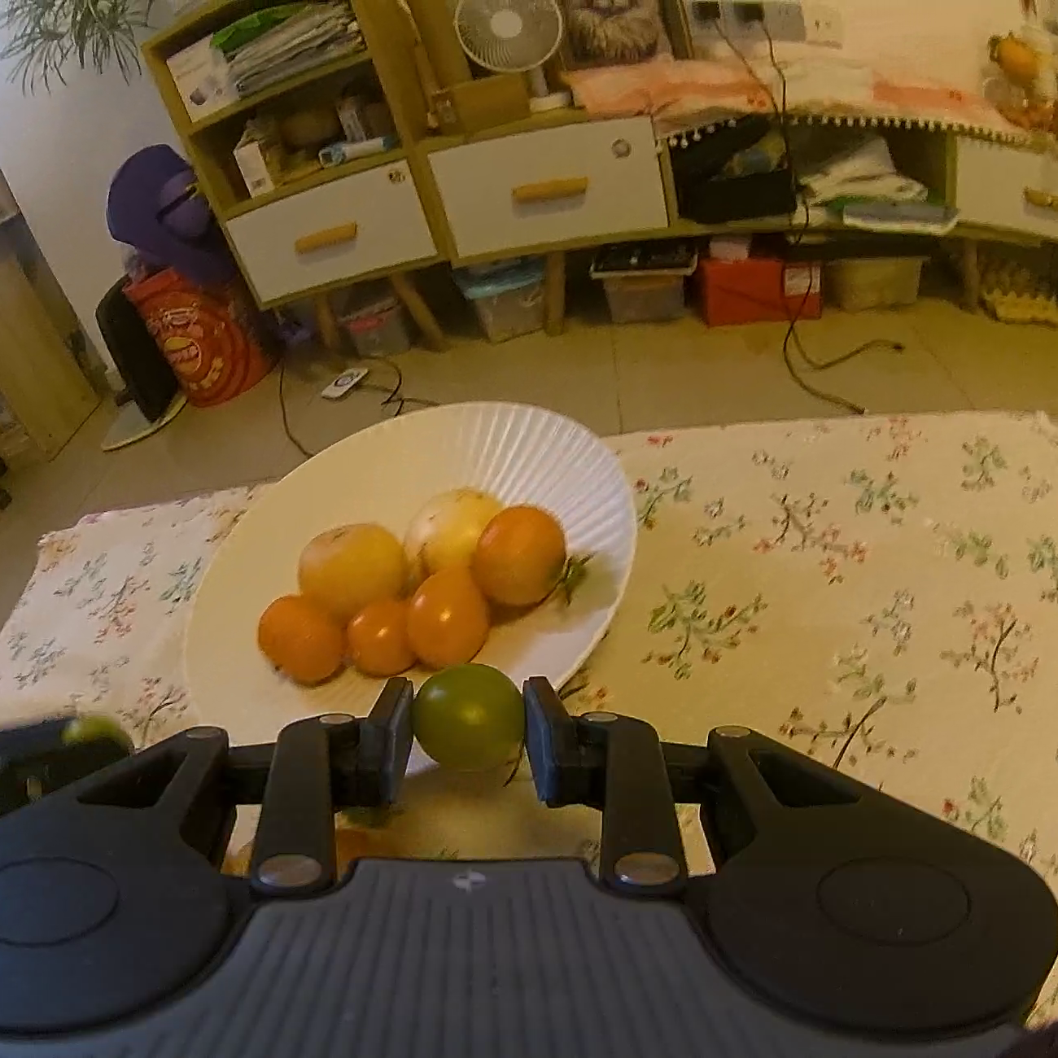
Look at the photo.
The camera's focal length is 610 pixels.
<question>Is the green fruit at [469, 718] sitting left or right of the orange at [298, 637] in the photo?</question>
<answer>right</answer>
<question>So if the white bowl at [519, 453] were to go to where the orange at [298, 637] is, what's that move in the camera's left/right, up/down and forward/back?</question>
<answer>left 0.092 metres, down 0.081 metres and back 0.055 metres</answer>
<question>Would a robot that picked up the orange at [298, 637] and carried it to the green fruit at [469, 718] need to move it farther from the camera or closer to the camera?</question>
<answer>closer</answer>
